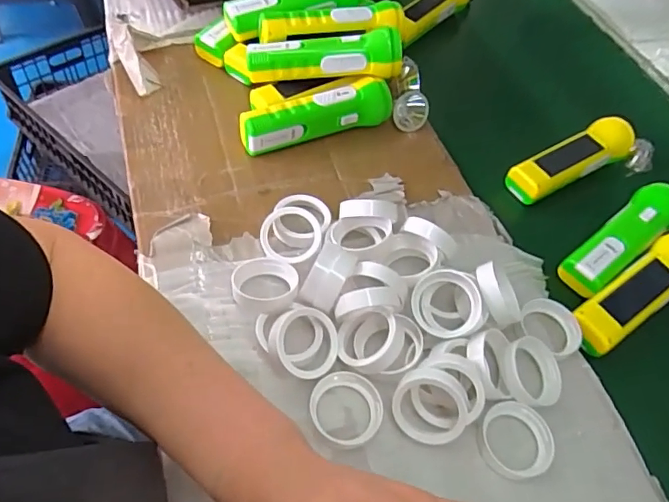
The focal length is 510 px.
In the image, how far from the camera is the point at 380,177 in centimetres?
51.1

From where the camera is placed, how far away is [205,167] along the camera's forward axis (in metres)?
0.492

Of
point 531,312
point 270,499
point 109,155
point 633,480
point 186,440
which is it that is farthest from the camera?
point 109,155

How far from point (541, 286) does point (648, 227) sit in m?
0.118

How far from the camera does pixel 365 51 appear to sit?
0.501m

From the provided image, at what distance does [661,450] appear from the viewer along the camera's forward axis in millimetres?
430

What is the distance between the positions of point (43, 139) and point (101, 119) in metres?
0.147

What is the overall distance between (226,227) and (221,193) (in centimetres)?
4.3

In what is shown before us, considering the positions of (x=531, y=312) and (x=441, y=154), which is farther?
(x=441, y=154)

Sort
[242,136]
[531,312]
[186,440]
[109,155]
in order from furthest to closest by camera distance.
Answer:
[109,155], [242,136], [531,312], [186,440]

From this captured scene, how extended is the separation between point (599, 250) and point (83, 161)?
99.3cm

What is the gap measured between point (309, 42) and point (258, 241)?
0.713ft

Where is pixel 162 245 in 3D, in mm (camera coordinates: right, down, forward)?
(-148, -4, 436)

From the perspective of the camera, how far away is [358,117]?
520 millimetres

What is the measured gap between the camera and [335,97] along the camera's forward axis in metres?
0.509

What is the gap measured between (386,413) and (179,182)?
28.1cm

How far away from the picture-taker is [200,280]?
1.381 feet

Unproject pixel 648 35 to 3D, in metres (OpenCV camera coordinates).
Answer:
(0.409, -0.280, 0.659)

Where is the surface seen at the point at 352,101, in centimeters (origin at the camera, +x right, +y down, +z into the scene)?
(1.8, -15.0, 50.7)

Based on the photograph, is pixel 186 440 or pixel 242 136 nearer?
pixel 186 440

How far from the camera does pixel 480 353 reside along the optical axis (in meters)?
0.381

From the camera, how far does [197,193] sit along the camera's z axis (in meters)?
0.477

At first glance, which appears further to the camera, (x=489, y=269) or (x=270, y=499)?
(x=489, y=269)
